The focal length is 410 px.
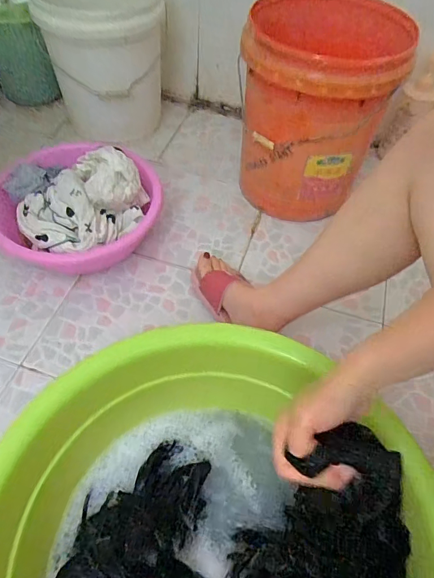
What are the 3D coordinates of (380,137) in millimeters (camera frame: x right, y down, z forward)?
(390, -362, 966)

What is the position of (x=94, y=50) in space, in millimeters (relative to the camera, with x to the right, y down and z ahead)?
(-253, -492, 831)

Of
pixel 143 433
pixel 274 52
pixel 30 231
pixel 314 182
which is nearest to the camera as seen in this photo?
pixel 143 433

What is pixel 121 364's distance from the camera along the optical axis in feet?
1.642

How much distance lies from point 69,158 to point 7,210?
169 millimetres

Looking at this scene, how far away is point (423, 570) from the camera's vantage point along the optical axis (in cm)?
43.0

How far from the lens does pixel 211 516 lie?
52.7 cm

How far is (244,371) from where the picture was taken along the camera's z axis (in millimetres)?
549

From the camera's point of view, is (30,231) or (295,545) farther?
(30,231)

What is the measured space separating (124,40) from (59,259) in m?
0.492

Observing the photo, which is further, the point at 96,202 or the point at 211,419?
the point at 96,202

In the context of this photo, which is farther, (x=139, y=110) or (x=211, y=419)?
(x=139, y=110)

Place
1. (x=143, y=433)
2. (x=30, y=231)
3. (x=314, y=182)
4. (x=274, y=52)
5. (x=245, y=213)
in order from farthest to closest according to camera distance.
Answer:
(x=245, y=213)
(x=314, y=182)
(x=30, y=231)
(x=274, y=52)
(x=143, y=433)

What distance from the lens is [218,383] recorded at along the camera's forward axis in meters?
0.567

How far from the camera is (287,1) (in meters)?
0.765

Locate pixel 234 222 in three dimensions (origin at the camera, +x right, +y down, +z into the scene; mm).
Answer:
(38, -148, 900)

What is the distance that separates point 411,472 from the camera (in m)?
0.462

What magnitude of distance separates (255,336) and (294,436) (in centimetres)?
18.0

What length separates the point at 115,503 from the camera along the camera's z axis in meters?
0.523

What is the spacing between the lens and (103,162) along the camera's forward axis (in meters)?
0.733

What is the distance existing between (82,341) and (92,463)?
0.730 ft

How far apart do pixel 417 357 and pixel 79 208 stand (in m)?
0.601

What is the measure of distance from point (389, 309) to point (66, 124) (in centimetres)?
88.4
